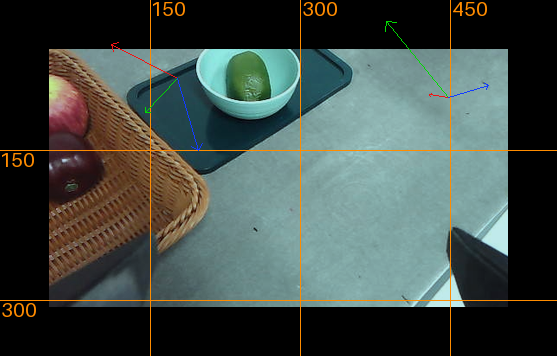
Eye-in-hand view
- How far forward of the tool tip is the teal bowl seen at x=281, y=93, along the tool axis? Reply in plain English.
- Moving straight along its axis, the tool tip reaches the level of the teal bowl seen at x=281, y=93 after 33.4cm.
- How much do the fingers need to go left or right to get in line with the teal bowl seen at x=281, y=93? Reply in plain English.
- Centering the tool tip on the teal bowl seen at x=281, y=93 calls for a sideways translation of 2.7cm left.
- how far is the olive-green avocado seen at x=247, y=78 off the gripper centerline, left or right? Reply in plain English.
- The TCP must translate sideways to align with the olive-green avocado seen at x=247, y=78, by 6.7cm left.
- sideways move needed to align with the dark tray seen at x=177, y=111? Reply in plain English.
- The TCP must translate sideways to align with the dark tray seen at x=177, y=111, by 15.6cm left.
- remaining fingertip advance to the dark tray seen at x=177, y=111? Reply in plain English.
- Ignoring sideways offset, the dark tray seen at x=177, y=111 is ahead of the fingertips along the approach axis by 36.1cm.
